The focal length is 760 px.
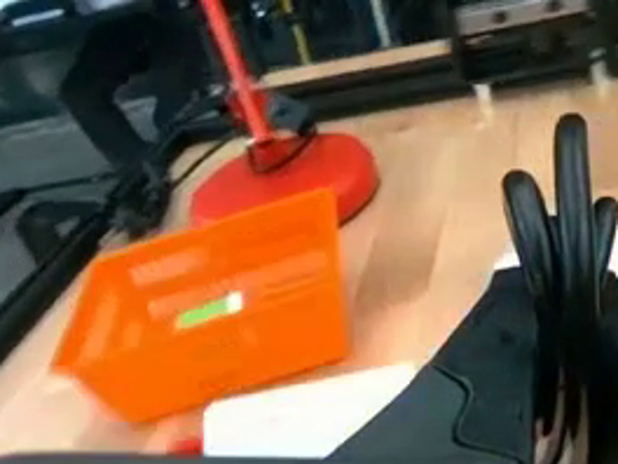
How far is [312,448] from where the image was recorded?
29.4 centimetres

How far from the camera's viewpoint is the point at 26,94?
3851 millimetres

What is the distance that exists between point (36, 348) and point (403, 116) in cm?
35.6

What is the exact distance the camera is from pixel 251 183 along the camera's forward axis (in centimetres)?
61.4

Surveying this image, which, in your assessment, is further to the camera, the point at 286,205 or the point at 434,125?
the point at 434,125

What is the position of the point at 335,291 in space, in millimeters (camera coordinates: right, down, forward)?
(16, 31, 406)

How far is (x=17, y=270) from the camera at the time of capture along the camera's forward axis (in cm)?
280.1

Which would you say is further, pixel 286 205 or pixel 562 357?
pixel 286 205

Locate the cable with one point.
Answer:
(570, 205)

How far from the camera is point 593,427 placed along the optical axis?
3.32 inches

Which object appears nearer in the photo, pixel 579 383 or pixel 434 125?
pixel 579 383

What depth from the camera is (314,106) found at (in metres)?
0.750

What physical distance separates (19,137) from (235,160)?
140.98 inches

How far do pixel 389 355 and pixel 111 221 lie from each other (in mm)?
325

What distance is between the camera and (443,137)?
641mm

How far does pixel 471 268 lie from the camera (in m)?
0.469

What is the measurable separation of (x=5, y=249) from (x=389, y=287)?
2.734 metres

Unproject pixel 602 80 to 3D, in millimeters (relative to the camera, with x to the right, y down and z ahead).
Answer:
(262, -135, 638)
